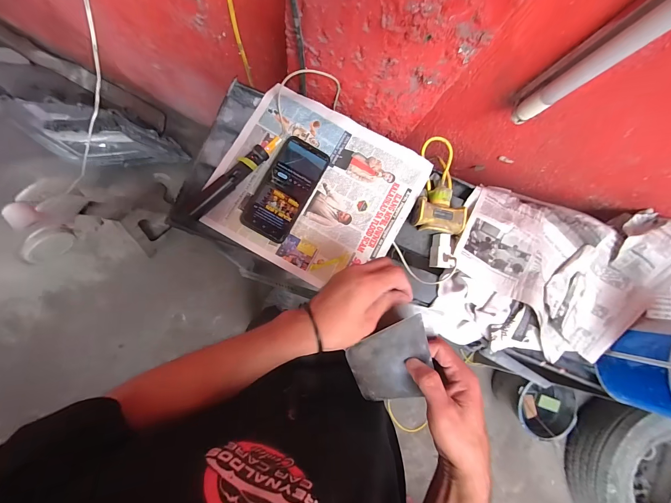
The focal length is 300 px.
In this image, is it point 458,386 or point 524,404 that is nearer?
point 458,386

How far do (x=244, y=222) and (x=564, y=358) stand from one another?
64.4cm

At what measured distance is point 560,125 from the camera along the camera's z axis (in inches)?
19.04

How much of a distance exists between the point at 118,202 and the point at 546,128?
1.22 meters

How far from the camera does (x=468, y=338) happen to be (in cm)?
53.7

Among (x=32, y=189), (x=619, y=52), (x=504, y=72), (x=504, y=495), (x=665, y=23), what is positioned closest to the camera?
(x=665, y=23)

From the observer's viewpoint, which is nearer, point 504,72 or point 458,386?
point 458,386

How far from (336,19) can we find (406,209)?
0.959ft

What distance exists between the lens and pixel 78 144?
1.22m

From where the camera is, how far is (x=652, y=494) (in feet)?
4.35

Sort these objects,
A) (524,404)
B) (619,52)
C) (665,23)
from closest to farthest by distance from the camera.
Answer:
(665,23), (619,52), (524,404)

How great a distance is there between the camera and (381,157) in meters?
0.53

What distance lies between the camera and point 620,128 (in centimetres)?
44.4

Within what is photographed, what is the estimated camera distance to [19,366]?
1.23 m

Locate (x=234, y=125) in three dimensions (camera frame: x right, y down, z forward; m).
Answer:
(-0.174, -0.218, 0.519)

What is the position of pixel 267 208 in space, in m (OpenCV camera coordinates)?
(-0.112, -0.071, 0.497)

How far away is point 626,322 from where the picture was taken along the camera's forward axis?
0.53 metres

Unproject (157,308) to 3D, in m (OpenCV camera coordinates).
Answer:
(-0.790, 0.254, 1.334)

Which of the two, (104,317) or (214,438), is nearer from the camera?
(214,438)

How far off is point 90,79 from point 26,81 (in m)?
0.30

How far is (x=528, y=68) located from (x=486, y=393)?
1.39 metres

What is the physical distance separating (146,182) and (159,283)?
1.433 ft

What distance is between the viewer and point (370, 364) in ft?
1.22
